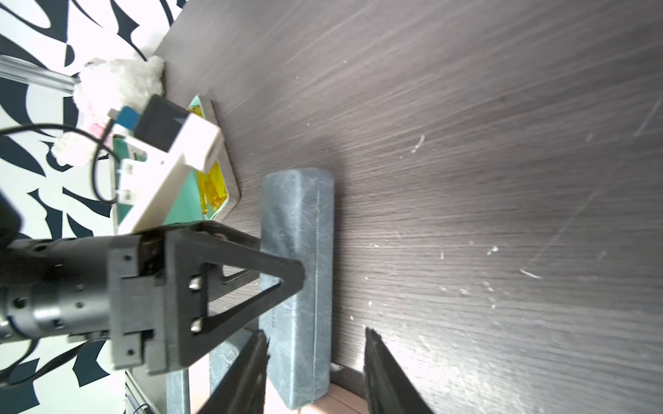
(1) Can you tell how far pixel column 256, row 52 is from the camera?
(A) 10.8 inches
(B) 31.4 inches
(C) 6.3 inches
(D) 18.4 inches
Solution: A
(2) How much farther off is pixel column 123, row 23 than pixel column 250, row 187?
(A) 4.1 inches
(B) 8.5 inches
Solution: B
(3) Under 7 inches from the camera, pixel column 595, row 80?
(A) No
(B) Yes
Solution: B
(4) I want to know how far pixel column 576, row 115 is from the camera.
(A) 2.1 inches
(B) 4.2 inches
Solution: B
(5) Tell me the distance between the camera and pixel column 359, row 333.
(A) 4.8 inches
(B) 3.2 inches
(C) 7.2 inches
(D) 10.9 inches
Solution: C
